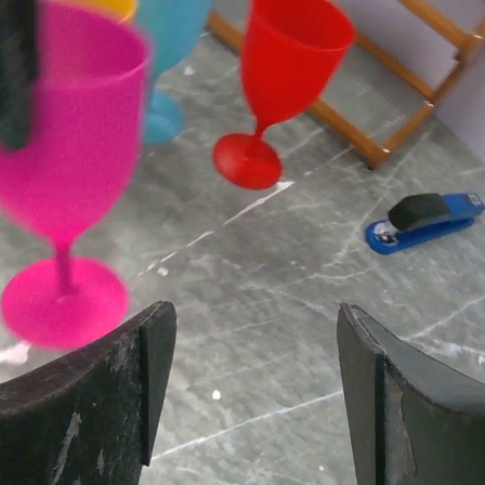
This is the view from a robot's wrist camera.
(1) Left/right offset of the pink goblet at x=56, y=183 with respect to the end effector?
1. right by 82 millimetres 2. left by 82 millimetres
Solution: 2
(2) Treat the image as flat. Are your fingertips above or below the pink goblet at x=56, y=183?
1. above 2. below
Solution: 2
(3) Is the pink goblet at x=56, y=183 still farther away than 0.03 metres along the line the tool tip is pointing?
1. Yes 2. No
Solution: 1
